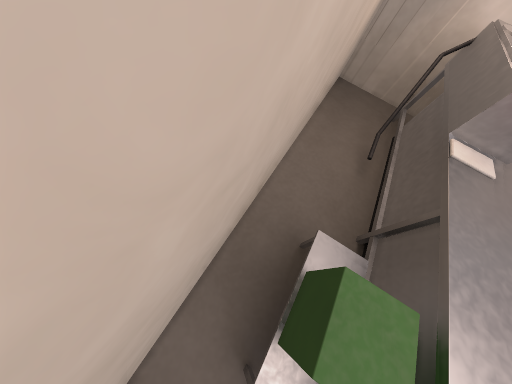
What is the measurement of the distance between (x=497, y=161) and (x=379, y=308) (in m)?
1.692

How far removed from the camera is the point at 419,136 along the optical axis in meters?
2.010

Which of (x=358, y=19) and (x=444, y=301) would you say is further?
(x=358, y=19)

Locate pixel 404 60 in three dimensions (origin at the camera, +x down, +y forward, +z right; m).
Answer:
(-1.995, 2.731, 2.253)

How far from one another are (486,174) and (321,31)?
169.3 centimetres

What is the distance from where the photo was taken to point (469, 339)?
78.1 cm

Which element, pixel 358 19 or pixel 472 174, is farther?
pixel 472 174

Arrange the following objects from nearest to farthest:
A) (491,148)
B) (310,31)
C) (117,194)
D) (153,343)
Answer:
(117,194) < (310,31) < (153,343) < (491,148)

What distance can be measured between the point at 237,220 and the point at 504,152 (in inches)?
85.85

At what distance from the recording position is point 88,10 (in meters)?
0.104

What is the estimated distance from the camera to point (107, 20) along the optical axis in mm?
113

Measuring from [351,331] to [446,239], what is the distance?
784 millimetres

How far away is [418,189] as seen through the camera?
1.548m

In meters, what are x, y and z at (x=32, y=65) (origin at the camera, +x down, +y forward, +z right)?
(-0.068, 0.097, -0.120)

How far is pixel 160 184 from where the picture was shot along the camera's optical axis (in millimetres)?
261

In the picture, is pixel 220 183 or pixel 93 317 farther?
pixel 220 183

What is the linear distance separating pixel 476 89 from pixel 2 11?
2529 mm

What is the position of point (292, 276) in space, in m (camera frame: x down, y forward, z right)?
(0.751, 1.601, 0.325)

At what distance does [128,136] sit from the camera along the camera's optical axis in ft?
0.563

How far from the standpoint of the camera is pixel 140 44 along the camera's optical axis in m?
0.137

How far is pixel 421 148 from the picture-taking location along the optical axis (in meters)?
1.847

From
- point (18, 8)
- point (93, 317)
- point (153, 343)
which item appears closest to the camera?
point (18, 8)

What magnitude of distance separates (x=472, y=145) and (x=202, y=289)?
2484 mm
